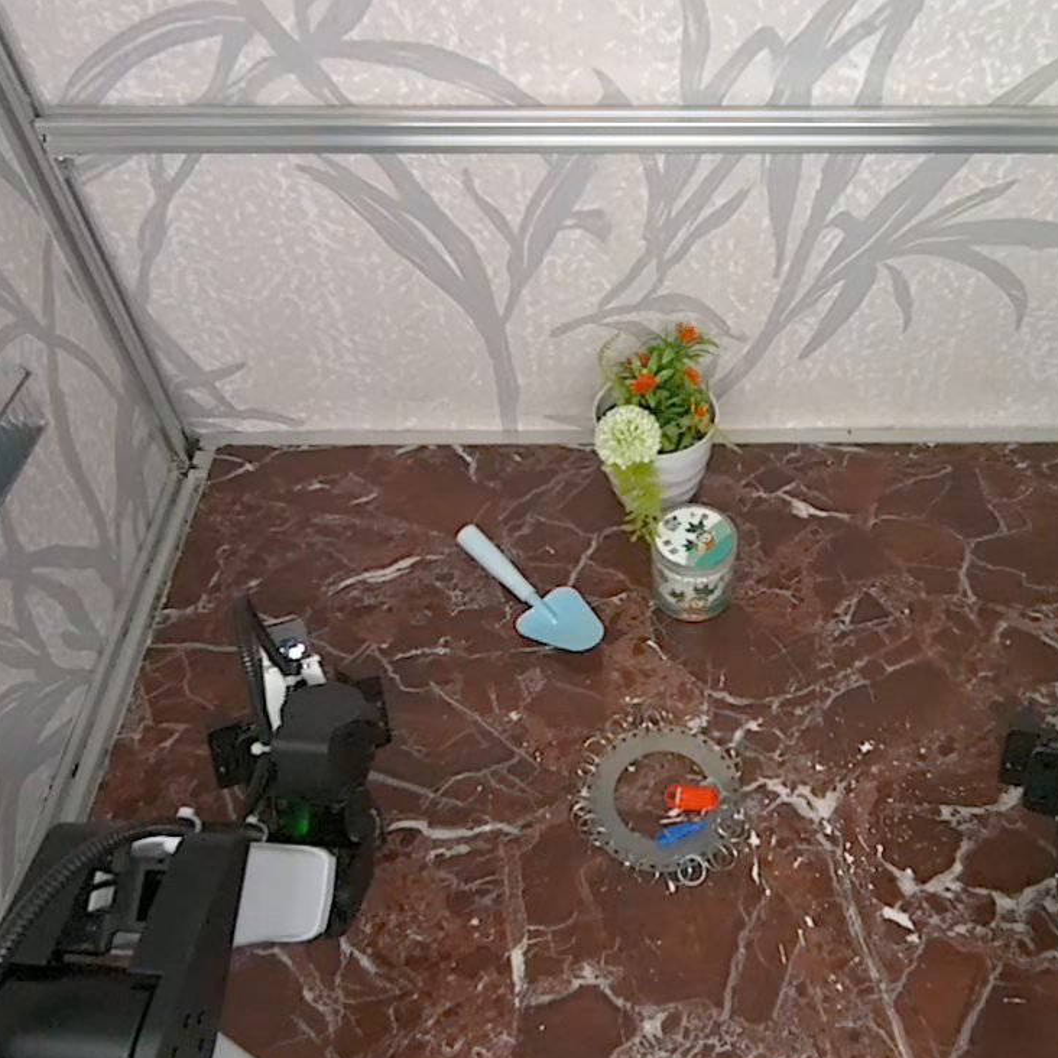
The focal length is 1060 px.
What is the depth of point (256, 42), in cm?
92.8
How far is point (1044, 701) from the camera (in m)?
1.019
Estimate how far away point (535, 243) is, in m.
1.093
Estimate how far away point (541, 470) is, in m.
1.218
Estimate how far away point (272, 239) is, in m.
1.080
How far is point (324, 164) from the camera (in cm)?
101.9
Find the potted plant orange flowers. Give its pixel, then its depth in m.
(656, 414), 1.060 m
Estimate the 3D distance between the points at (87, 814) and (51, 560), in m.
0.253
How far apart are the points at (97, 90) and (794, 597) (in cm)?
81.0
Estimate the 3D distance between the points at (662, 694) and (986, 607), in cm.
35.1
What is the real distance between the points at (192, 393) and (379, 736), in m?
0.552
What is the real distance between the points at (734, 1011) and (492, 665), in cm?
39.2
